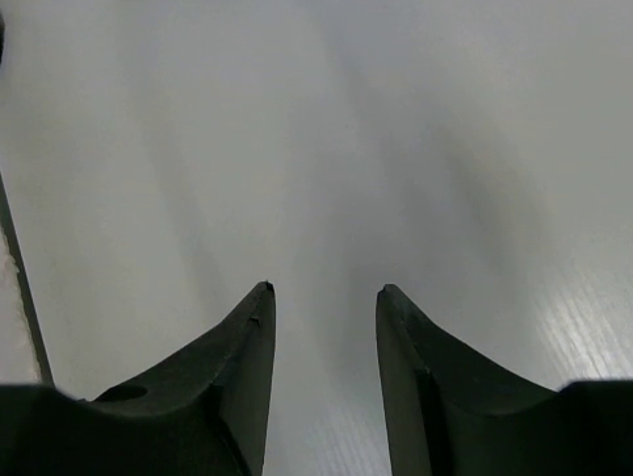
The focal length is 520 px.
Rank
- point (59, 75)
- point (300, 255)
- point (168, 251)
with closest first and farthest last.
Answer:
1. point (300, 255)
2. point (168, 251)
3. point (59, 75)

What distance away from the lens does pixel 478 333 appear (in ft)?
0.836

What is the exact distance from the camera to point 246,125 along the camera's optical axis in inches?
12.37

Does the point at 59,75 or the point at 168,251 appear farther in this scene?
the point at 59,75

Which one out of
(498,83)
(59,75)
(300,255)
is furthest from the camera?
(59,75)

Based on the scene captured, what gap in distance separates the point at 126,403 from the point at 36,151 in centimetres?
36.4

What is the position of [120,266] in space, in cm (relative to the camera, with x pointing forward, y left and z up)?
(33.9, 12.7, -1.8)

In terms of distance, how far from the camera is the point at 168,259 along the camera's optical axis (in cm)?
32.5

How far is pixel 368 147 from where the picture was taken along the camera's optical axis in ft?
0.932

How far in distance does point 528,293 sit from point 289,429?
14.6 centimetres

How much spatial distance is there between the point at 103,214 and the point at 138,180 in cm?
3.5

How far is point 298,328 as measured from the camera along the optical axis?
289mm

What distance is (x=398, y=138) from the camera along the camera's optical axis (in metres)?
0.279

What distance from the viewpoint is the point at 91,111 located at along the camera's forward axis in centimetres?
36.1

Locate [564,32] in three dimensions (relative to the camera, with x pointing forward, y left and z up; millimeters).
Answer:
(252, -125, 104)

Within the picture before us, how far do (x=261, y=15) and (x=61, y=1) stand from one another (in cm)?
17.3

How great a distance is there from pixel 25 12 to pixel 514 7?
0.356 m

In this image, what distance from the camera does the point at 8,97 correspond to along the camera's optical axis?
392 millimetres

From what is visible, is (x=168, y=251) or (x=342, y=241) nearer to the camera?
(x=342, y=241)

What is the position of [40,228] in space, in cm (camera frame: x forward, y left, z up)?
(36.7, 19.4, 0.7)

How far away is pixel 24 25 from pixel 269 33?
0.213 metres

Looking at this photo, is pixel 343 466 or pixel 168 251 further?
pixel 168 251

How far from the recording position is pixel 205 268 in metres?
0.315
